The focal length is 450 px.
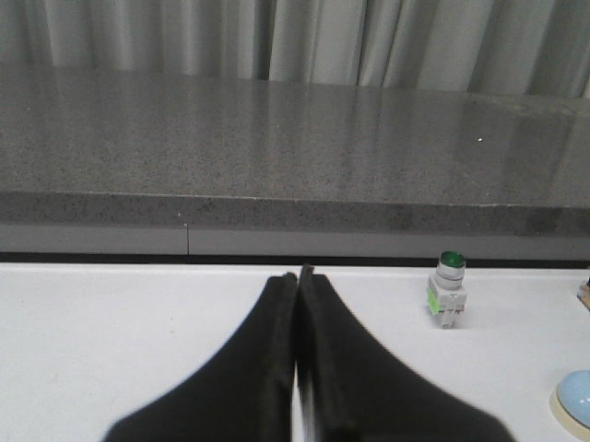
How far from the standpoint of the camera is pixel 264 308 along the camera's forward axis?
4.08 inches

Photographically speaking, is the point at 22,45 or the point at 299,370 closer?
the point at 299,370

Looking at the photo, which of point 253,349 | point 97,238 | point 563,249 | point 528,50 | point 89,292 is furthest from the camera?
point 528,50

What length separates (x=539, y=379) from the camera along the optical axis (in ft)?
1.42

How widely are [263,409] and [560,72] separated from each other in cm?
135.5

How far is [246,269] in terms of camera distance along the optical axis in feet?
1.85

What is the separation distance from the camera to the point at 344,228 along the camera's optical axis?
0.57m

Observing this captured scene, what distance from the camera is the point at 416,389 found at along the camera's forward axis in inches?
2.65

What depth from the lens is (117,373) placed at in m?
0.41

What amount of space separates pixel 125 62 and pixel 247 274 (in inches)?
28.74

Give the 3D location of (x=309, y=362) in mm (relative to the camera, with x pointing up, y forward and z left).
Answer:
(-33, 92, -3)

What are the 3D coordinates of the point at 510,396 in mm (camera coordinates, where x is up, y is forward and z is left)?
(-178, 415, -195)

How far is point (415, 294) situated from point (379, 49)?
71.0cm

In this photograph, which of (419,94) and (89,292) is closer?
(89,292)

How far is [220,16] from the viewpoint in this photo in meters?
1.05

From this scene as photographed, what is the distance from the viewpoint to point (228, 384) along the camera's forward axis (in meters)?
0.07

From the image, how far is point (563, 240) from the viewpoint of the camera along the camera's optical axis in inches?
23.65

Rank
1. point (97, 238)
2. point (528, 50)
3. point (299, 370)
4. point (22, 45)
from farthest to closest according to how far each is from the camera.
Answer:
1. point (528, 50)
2. point (22, 45)
3. point (97, 238)
4. point (299, 370)

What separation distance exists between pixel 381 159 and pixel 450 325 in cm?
26.8

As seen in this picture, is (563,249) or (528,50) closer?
(563,249)

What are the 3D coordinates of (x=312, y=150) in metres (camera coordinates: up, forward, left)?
(0.076, 0.681, -0.025)

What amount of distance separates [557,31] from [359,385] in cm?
131.5

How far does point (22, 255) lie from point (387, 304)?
0.44 metres
